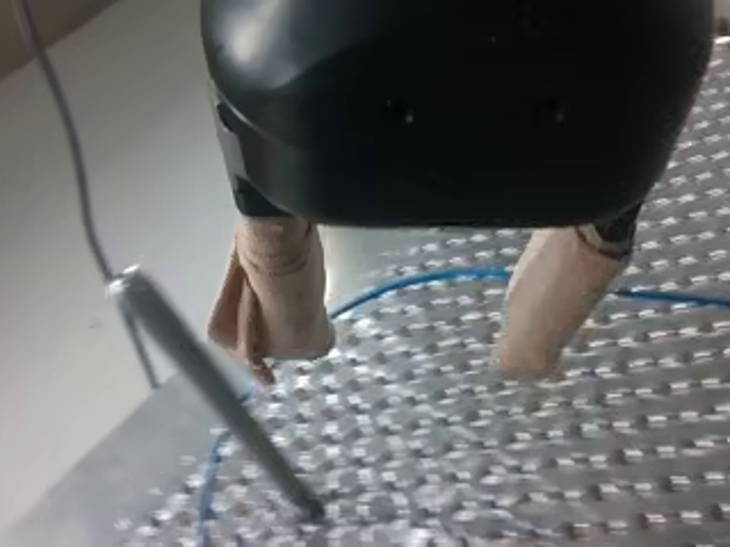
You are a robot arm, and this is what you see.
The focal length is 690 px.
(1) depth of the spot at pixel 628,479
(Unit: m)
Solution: 0.281 m, roughly.
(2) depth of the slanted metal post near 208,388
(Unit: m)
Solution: 0.235 m, roughly.
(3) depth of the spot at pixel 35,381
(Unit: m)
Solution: 1.379 m, roughly.
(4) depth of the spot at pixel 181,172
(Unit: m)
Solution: 1.704 m, roughly.
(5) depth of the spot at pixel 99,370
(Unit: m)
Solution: 1.355 m, roughly.
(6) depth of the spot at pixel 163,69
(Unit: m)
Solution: 2.061 m, roughly.
